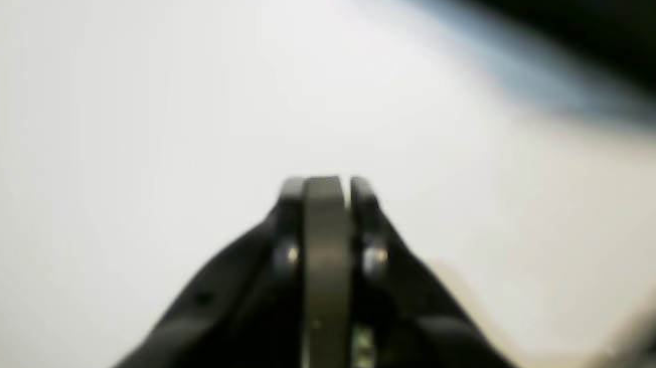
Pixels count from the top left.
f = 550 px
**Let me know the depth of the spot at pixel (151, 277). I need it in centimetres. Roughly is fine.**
20 centimetres

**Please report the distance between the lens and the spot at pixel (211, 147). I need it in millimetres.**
194 millimetres

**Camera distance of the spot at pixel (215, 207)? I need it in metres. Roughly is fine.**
0.20 metres

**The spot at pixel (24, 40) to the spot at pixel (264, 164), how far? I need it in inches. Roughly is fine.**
4 inches

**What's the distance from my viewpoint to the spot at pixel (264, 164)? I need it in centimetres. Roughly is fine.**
19 centimetres

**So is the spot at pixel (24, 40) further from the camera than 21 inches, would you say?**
nope

